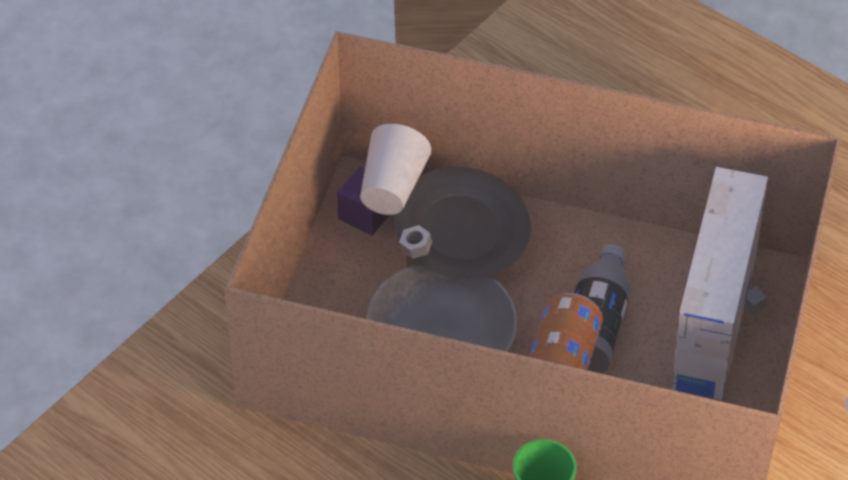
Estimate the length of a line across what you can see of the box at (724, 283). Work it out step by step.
True size ≈ 6.8 cm
Edges: (689, 276), (747, 289)
Size in pixels = √((747 − 689)² + (289 − 276)²) = 59 px
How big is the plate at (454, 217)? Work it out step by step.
True size ≈ 15.3 cm
Edges: (412, 190), (517, 258)
Size in pixels = √((517 − 412)² + (258 − 190)²) = 125 px
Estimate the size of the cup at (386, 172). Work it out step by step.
True size ≈ 10.4 cm
Edges: (369, 207), (408, 128)
Size in pixels = √((408 − 369)² + (207 − 128)²) = 88 px
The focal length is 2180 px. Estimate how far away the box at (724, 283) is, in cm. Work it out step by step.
Distance = focal length × true size / size in pixels = 2180 × 6.8 / 59 = 251.3 cm
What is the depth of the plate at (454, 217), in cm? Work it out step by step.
Distance = focal length × true size / size in pixels = 2180 × 15.3 / 125 = 266.8 cm
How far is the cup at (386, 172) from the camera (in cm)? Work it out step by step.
Distance = focal length × true size / size in pixels = 2180 × 10.4 / 88 = 257.6 cm
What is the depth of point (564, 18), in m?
2.889
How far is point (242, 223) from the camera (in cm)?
388.5
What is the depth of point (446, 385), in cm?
234.5
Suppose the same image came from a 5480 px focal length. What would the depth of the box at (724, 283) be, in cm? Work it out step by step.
Distance = focal length × true size / size in pixels = 5480 × 6.8 / 59 = 631.6 cm
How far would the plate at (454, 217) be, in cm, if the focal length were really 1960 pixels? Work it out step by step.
Distance = focal length × true size / size in pixels = 1960 × 15.3 / 125 = 239.9 cm
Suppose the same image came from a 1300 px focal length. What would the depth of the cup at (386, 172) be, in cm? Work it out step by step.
Distance = focal length × true size / size in pixels = 1300 × 10.4 / 88 = 153.6 cm
